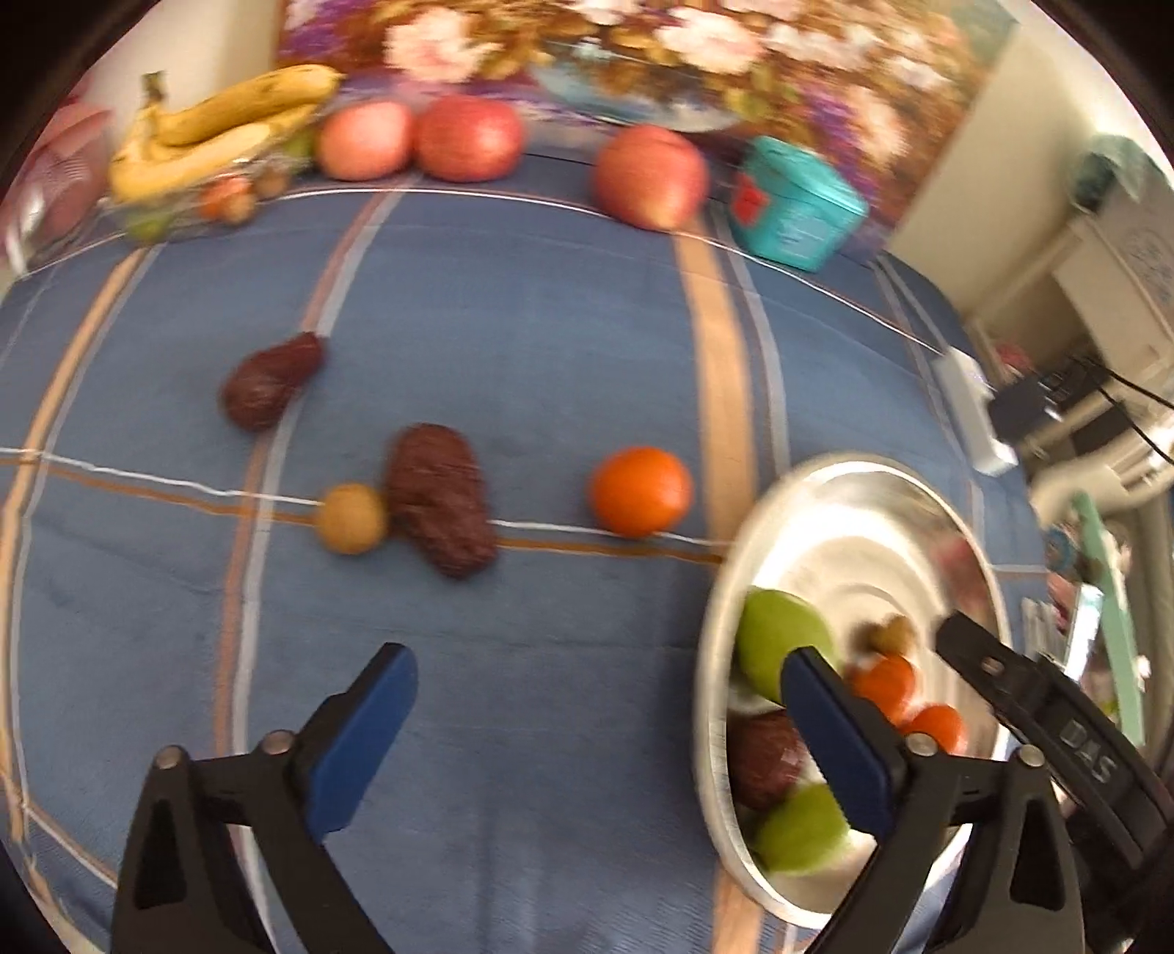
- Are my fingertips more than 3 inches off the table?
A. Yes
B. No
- B
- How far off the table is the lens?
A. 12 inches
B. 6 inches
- B
